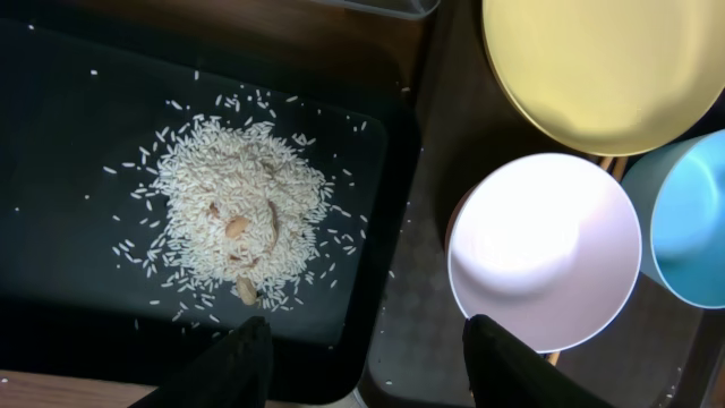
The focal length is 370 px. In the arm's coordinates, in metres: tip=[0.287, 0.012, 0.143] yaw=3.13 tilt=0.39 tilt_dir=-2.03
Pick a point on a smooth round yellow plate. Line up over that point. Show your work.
Smooth round yellow plate: at (607, 64)
Going straight down, the gripper lands at: (323, 231)
Error right in the picture ≈ 0.195 m
Error up in the picture ≈ 0.115 m
Picture right, in the arm's axes = (cos(yaw), sin(yaw)) = (cos(3.13), sin(3.13)) = (-1.000, 0.012)
Picture up, in the arm's axes = (-sin(yaw), cos(yaw)) = (-0.012, -1.000)
Move = error right · picture right + error up · picture up = 0.195 · (-1.000, 0.012) + 0.115 · (-0.012, -1.000) = (-0.196, -0.113) m
Goal = tip + move = (0.287, 0.012) + (-0.196, -0.113) = (0.091, -0.101) m
Length of the move = √((-0.196)² + (-0.113)²) = 0.226 m
Lined up already (within 0.02 m)? 0.226 ≥ 0.02, so no
